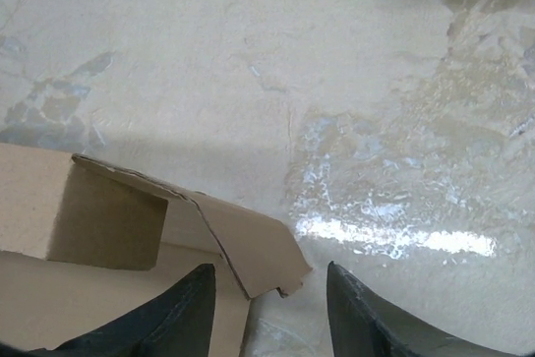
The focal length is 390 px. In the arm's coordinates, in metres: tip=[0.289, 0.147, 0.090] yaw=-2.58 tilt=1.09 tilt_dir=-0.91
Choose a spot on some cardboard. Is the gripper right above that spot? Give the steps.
Cardboard: pixel (58, 231)
Where the gripper would land: (296, 282)
Error right in the image ≈ -0.044 m
Error up in the image ≈ 0.007 m
Image right, in the arm's axes = (cos(yaw), sin(yaw)) = (cos(-2.58), sin(-2.58)) = (-0.846, -0.533)
Image up, in the arm's axes = (-sin(yaw), cos(yaw)) = (0.533, -0.846)
Move = error right · image right + error up · image up = -0.044 · (-0.846, -0.533) + 0.007 · (0.533, -0.846) = (0.041, 0.018) m
Goal = tip + move = (0.289, 0.147) + (0.041, 0.018) = (0.330, 0.165) m
Length of the move = √(0.041² + 0.018²) = 0.045 m
Lined up (within 0.02 m)? 0.045 ≥ 0.02, so no
